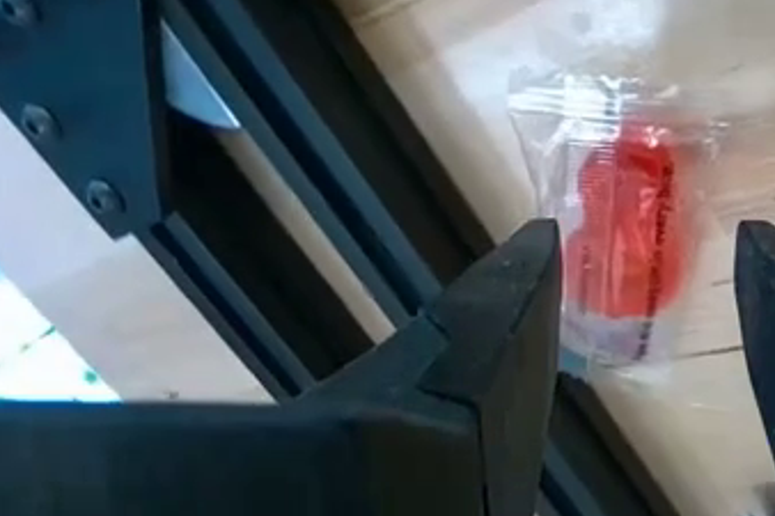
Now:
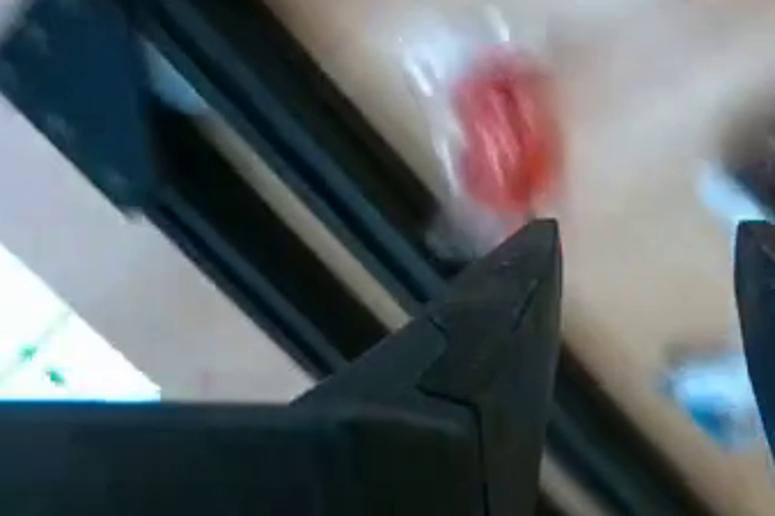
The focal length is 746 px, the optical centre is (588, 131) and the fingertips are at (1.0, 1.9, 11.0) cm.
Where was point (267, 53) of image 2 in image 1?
[318, 61]
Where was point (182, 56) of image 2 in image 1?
[209, 51]
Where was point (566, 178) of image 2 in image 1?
[705, 295]
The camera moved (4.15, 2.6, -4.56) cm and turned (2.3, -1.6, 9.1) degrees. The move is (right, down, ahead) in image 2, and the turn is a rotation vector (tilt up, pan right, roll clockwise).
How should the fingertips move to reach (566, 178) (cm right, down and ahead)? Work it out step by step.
In image 1: (705, 295)
Lens distortion: small
Corrected for the turn = (705, 295) rotated by (-2.3, 1.6, -9.1) degrees = (755, 305)
Parallax in x = 755 - 566 = 189 px
Pixels from centre = 755 - 588 = 167 px
Depth = (focal length · move right - pixels from centre · move ahead) / parallax = (746 · 4.15 - 167 · (-4.56)) / 189 = (3095.9 - (-761.52)) / 189 = 3857.42 / 189 = 20.4 cm
Right of the camera = (x - centre x) · depth / focal length = (566 - 588) · 20.4 / 746 = -0.6 cm
Down from the camera = (y - centre y) · depth / focal length = (178 - 131) · 20.4 / 746 = 1.3 cm
From the fingertips = (right, down, depth) - fingertips = (-0.6, 1.3, 20.4) - (1.0, 1.9, 11.0) = (-1.6, -0.6, 9.4) cm
Between the fingers? no
